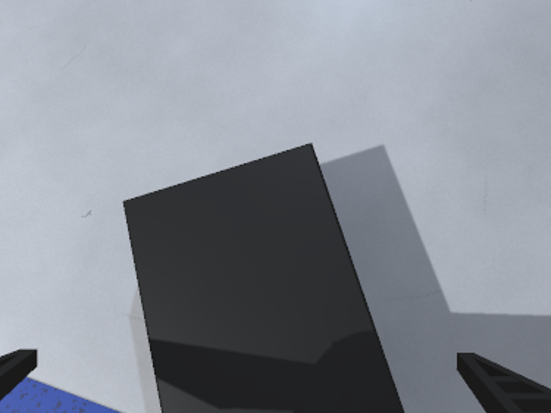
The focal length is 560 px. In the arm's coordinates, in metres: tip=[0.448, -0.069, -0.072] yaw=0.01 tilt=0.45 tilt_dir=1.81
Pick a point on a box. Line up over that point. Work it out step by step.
Box: at (268, 343)
Where the gripper would land: (255, 361)
Gap right in the image ≈ 0.004 m
Gap up in the image ≈ 0.005 m
Image right, in the arm's axes = (cos(yaw), sin(yaw)) = (cos(0.01), sin(0.01)) = (1.000, 0.010)
Image up, in the arm's axes = (-sin(yaw), cos(yaw)) = (-0.010, 1.000)
Move = gap right × image right + gap up × image up = 0.004 × (1.000, 0.010) + 0.005 × (-0.010, 1.000) = (0.004, 0.005) m
Goal = tip + move = (0.448, -0.069) + (0.004, 0.005) = (0.452, -0.064) m
Distance to move = √(0.004² + 0.005²) = 0.006 m
Already lined up (within 0.02 m)? 0.006 < 0.02, so yes
